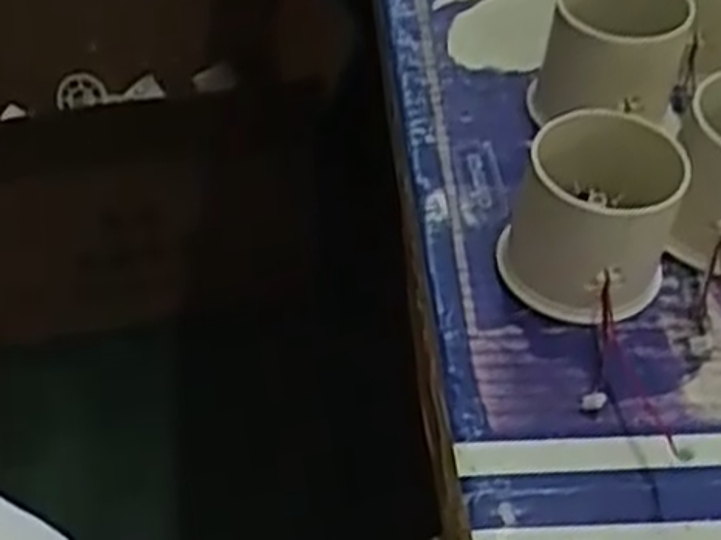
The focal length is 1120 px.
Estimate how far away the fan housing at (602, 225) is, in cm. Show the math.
Opposite edges: (622, 113), (563, 322)
Physical size ≈ 7.5 cm
Size in pixels = √((622 - 563)² + (322 - 113)²) = 217 px
Depth = focal length × physical size / size in pixels = 1120 × 7.5 / 217 = 38.7 cm
